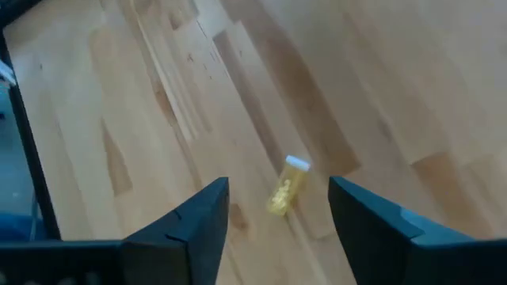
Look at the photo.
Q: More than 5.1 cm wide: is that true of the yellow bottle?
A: no
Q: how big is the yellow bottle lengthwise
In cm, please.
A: 6.8
